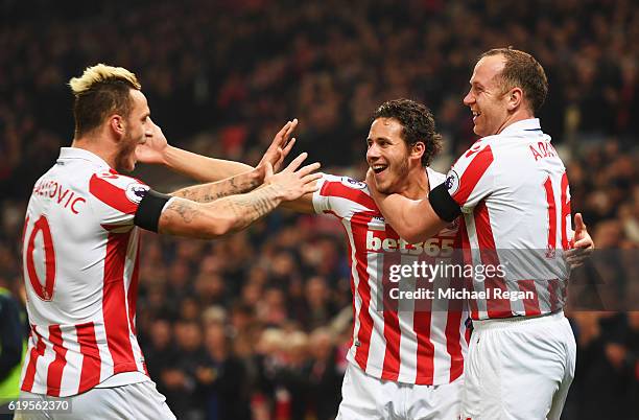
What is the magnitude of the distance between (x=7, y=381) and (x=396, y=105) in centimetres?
357

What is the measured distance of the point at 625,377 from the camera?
1555cm

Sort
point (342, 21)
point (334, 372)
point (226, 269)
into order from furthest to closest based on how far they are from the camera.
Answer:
point (342, 21), point (226, 269), point (334, 372)

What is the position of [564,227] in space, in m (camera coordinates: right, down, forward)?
(1.21, 0.09, 9.16)

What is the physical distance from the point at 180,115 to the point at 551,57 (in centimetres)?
1003

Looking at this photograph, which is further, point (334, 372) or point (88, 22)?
point (88, 22)

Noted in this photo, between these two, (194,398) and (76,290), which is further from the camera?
(194,398)

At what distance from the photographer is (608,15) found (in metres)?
27.2

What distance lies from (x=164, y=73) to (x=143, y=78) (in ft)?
1.56

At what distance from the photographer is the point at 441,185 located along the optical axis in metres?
9.16

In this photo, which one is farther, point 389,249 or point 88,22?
point 88,22

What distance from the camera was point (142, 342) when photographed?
2083 centimetres

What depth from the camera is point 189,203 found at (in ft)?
28.0

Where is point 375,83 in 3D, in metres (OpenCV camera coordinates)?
(0.87, -1.97, 28.83)

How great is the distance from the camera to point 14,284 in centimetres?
1789

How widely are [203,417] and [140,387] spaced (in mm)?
10328

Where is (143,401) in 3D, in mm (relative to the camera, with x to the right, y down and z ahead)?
(-807, 879, 8508)

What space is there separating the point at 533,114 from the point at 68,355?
2.71m

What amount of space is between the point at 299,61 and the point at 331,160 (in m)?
5.78

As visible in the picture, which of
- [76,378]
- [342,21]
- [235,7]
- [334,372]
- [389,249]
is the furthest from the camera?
[235,7]

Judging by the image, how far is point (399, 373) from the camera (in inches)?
378

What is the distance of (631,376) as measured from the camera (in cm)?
1547

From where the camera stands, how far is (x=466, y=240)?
9.44 meters
